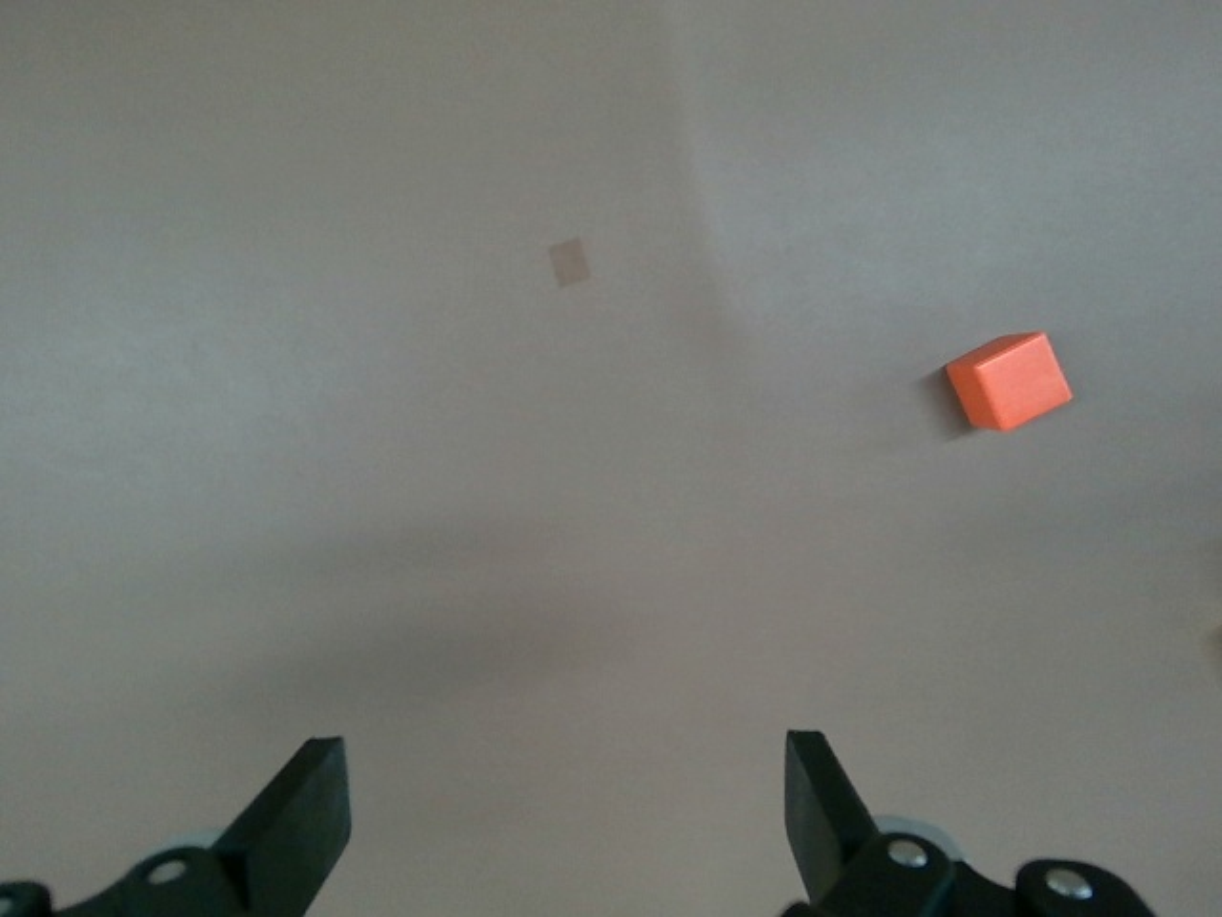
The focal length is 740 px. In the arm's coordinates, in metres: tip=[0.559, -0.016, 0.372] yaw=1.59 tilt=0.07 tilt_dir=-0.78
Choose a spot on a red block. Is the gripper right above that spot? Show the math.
Red block: at (1007, 383)
Spot straight below the gripper: (627, 483)
Gap right in the picture ≈ 0.246 m
Gap up in the picture ≈ 0.067 m
Picture right, in the arm's axes = (cos(yaw), sin(yaw)) = (cos(1.59), sin(1.59)) = (-0.019, 1.000)
Picture up, in the arm's axes = (-sin(yaw), cos(yaw)) = (-1.000, -0.019)
Move = gap right × picture right + gap up × picture up = 0.246 × (-0.019, 1.000) + 0.067 × (-1.000, -0.019) = (-0.072, 0.245) m
Goal = tip + move = (0.559, -0.016) + (-0.072, 0.245) = (0.487, 0.229) m
Length of the move = √((-0.072)² + 0.245²) = 0.255 m
Lined up (within 0.02 m)? 0.255 ≥ 0.02, so no
